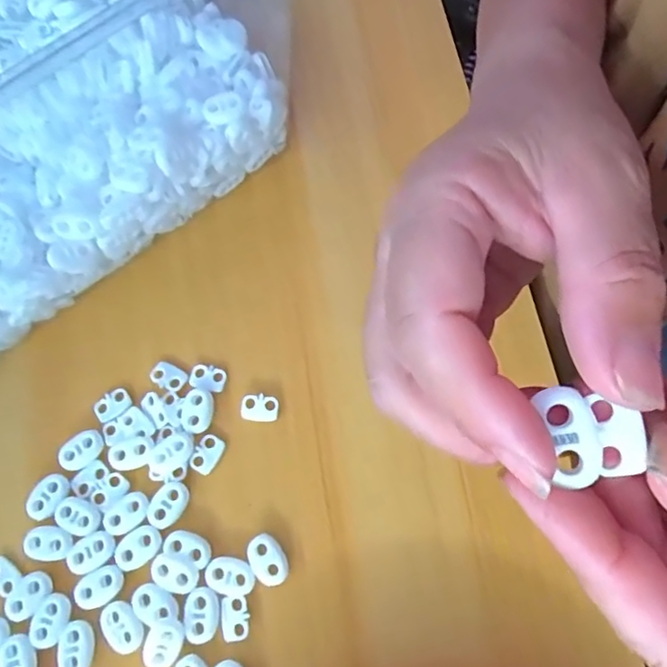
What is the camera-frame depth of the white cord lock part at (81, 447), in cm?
27.7
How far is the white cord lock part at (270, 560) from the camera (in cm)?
25.4
